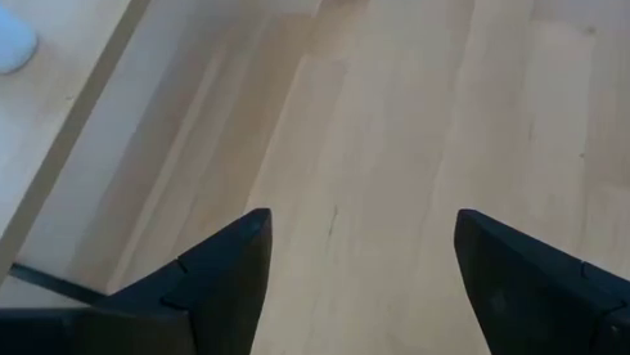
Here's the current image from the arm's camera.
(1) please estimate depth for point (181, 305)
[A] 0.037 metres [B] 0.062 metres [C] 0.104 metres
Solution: [B] 0.062 metres
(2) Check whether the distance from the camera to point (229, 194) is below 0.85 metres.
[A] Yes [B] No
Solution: [A] Yes
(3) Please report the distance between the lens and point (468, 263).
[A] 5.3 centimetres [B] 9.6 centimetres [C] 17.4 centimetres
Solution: [B] 9.6 centimetres
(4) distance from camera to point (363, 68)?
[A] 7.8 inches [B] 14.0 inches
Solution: [B] 14.0 inches
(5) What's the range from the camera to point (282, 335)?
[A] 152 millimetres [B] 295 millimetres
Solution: [B] 295 millimetres
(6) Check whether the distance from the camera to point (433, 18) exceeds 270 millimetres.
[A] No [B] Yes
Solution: [B] Yes
